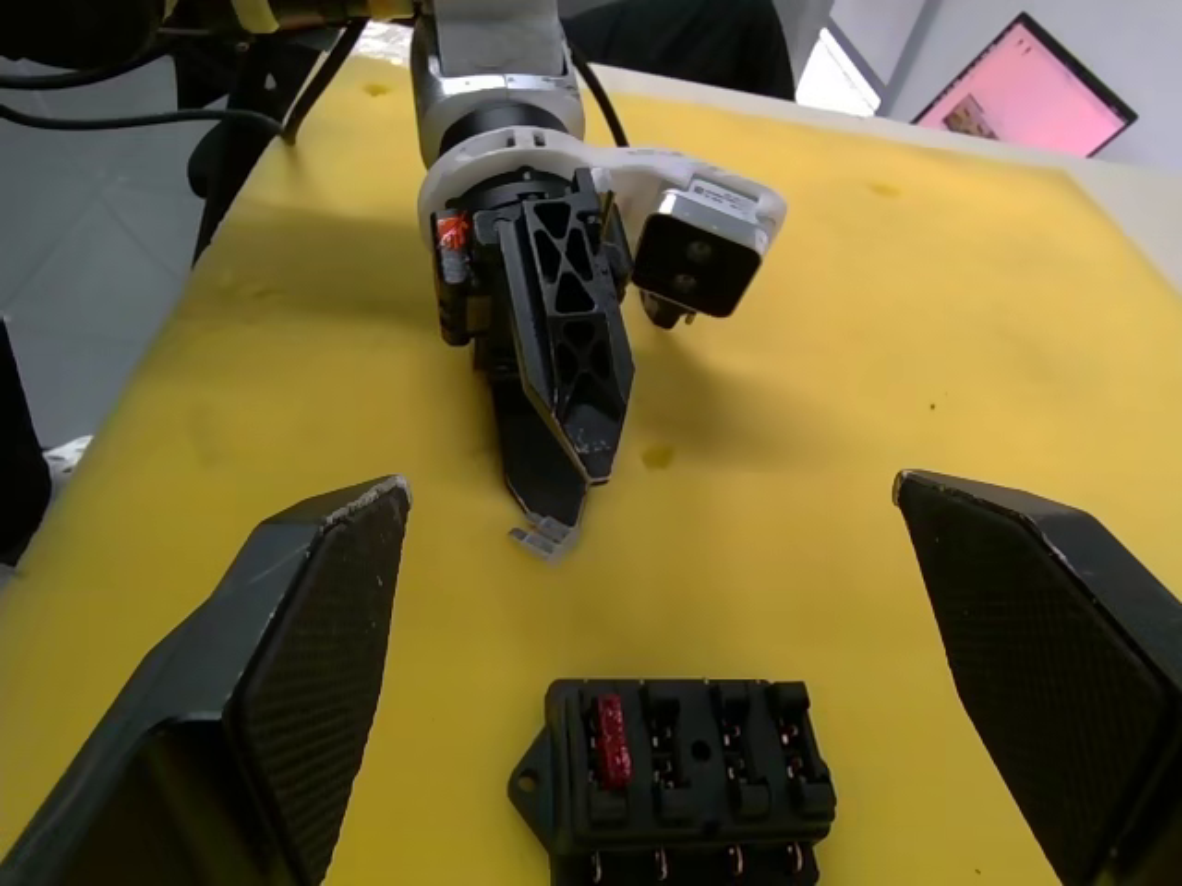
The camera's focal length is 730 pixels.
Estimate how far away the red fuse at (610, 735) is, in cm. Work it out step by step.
Physical size ≈ 2.0 cm
Endpoints: (604, 694), (619, 791)
Apparent size = sqrt((619 - 604)^2 + (791 - 694)^2) = 98 px
Depth = focal length * physical size / apparent size = 730 * 2.0 / 98 = 14.9 cm
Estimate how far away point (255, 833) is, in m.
0.062
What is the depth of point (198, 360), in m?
0.245
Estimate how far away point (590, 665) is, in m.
0.200
